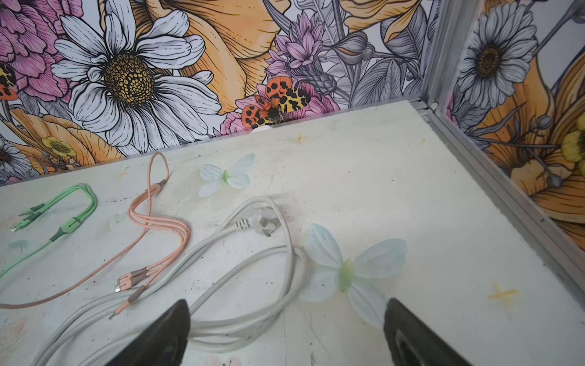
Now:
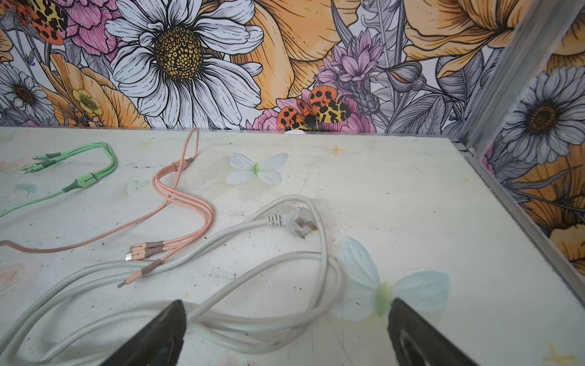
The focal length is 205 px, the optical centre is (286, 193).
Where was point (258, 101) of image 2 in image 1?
[218, 107]
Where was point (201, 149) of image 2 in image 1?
[173, 168]
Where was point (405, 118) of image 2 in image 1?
[364, 89]
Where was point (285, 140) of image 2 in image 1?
[250, 140]
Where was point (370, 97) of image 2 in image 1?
[324, 77]
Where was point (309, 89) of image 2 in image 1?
[263, 83]
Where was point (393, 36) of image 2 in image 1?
[330, 12]
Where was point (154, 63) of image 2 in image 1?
[109, 95]
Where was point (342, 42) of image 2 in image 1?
[282, 30]
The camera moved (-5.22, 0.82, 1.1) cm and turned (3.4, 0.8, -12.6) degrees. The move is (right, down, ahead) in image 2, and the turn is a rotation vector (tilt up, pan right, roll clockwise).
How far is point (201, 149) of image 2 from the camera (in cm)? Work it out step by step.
In image 1: (173, 168)
Lens distortion: small
Without the rotation = (173, 168) rotated by (-3.4, -0.8, 12.6) degrees = (177, 156)
Shift in x = 177 - 201 = -24 px
Pixels from centre = 177 - 286 = -109 px
Depth = (focal length * move right - pixels from centre * move ahead) / shift = (205 * (-5.22) - (-109) * 1.1) / (-24) = (-1070.1 - (-119.9)) / (-24) = -950.2 / (-24) = 39.6 cm
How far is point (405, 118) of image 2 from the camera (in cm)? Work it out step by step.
In image 1: (364, 89)
Lens distortion: small, but non-square pixels can throw off triangulation
Depth by eye ≈ 41.0 cm
